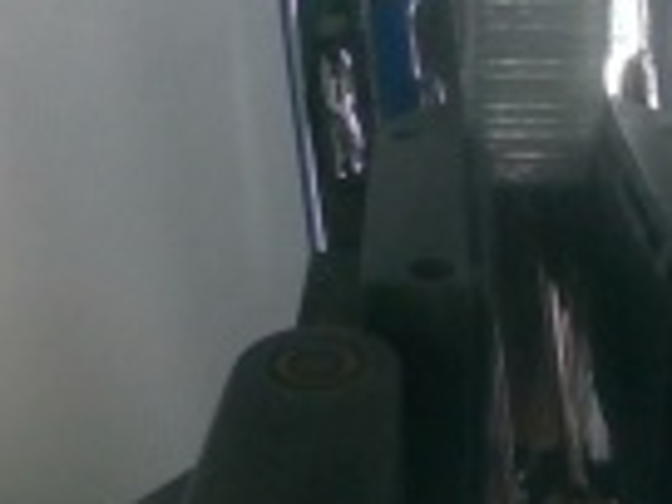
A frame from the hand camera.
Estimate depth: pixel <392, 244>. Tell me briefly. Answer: 7.9 cm.
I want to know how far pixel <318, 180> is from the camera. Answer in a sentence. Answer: Pixel <318, 180> sits about 12.7 cm away.
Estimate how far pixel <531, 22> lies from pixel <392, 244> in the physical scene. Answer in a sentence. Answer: That's roughly 2.6 cm.
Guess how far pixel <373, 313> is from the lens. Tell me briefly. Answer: Maybe 7.5 cm.
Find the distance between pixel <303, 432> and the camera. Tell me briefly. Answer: Close to 6.5 cm.
